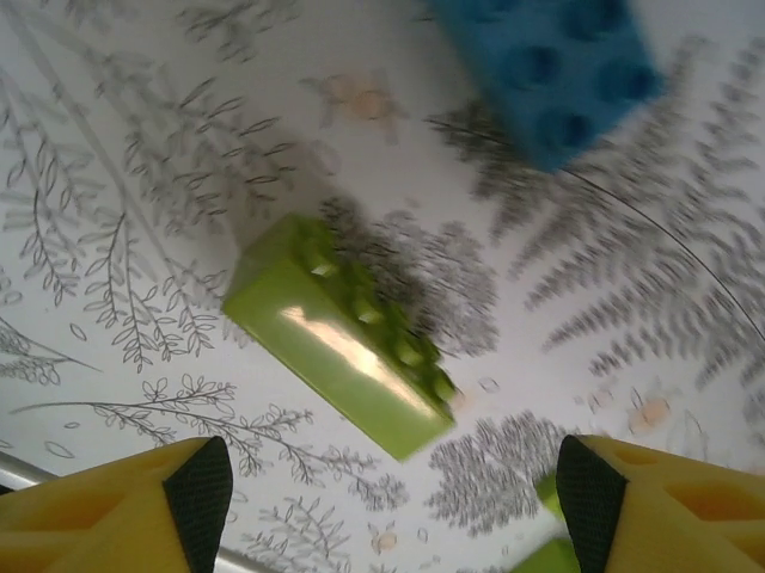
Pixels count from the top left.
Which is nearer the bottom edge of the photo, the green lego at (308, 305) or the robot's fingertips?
The robot's fingertips.
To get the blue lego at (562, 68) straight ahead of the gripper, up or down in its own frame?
Up.
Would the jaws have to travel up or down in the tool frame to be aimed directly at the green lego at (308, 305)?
Up.
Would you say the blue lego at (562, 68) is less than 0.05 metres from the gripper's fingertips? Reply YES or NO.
NO.
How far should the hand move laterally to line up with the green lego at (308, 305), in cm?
Left: 1.8 centimetres.
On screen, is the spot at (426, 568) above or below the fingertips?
Below.
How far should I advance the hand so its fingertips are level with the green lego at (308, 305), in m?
Approx. 0.018 metres.
